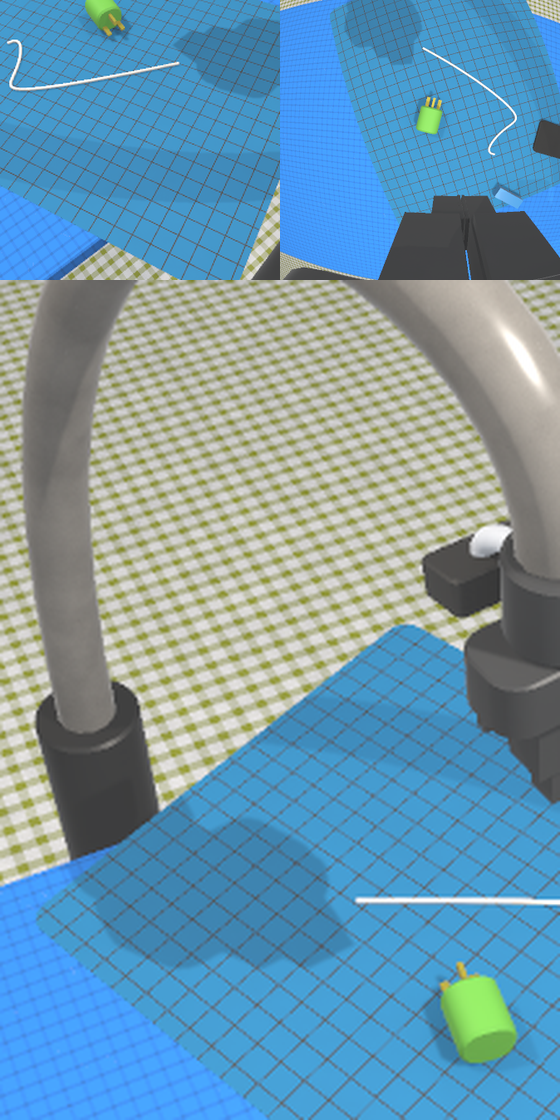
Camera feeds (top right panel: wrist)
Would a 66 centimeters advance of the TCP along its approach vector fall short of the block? No.
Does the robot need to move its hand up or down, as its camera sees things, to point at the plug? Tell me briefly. Up, in the image.
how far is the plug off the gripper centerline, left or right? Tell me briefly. 3.5 centimeters to the left, approximately.
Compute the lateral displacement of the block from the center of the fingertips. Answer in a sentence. My estimate is 12.7 centimeters to the right.
